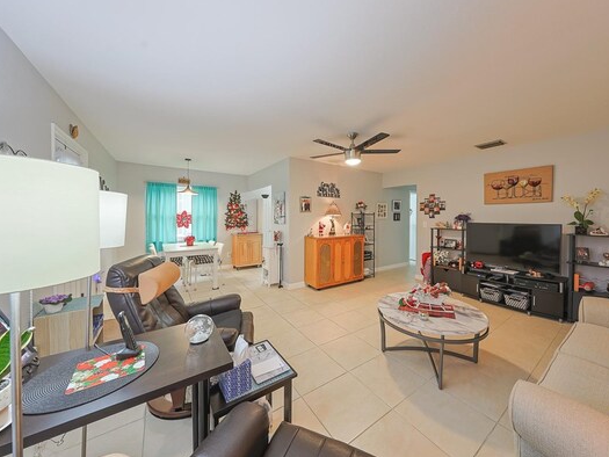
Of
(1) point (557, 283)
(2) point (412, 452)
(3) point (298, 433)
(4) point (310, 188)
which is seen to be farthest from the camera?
(4) point (310, 188)

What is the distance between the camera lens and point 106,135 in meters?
3.54

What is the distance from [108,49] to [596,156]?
5.07m

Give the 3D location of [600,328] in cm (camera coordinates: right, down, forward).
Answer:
(227, 77, 162)

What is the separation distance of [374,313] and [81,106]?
4002mm

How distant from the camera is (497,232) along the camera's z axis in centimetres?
336

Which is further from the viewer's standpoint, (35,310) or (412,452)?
(35,310)

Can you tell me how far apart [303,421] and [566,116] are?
3.80 metres

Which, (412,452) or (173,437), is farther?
(173,437)

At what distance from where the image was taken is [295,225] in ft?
14.5

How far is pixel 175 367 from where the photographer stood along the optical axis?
1.15 m

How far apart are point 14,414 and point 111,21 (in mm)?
1843

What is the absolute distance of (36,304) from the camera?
215cm

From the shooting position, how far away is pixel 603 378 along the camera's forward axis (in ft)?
3.94

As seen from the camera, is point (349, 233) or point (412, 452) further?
point (349, 233)

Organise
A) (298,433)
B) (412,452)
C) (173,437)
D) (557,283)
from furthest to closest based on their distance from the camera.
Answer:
(557,283)
(173,437)
(412,452)
(298,433)

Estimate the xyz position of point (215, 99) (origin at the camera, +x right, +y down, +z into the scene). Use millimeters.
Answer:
(-802, -1212, 2325)

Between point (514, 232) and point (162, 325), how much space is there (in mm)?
4317

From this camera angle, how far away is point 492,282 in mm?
3360

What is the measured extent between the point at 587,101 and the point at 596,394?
249 cm

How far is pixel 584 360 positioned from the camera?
1360mm

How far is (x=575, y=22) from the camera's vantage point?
1.18m

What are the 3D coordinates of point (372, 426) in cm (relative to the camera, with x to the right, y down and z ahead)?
(46, 127, 154)
